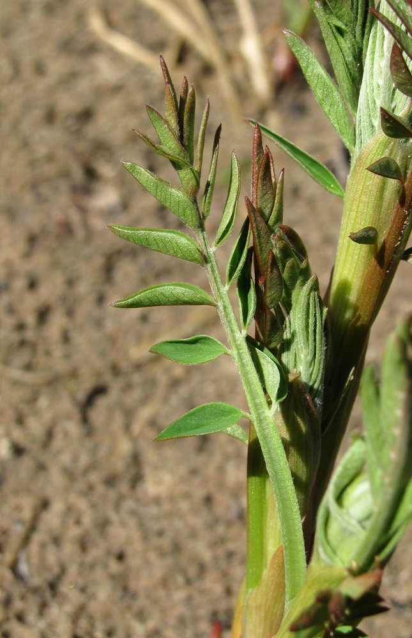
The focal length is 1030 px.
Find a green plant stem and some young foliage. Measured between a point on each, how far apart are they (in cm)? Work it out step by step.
Green plant stem: at (261, 429), depth ≈ 12.4 cm
Young foliage: at (305, 162), depth ≈ 14.0 cm
Offset across the image ≈ 3.5 cm
Depth offset = 14.0 − 12.4 = 1.6 cm
Total distance = √(offset across the image² + depth offset²) = √(3.5² + 1.6²) = 3.8 cm
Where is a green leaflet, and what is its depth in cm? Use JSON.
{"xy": [323, 89], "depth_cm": 13.5}
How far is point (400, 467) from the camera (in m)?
0.10
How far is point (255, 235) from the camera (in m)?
0.12
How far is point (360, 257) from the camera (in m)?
0.13
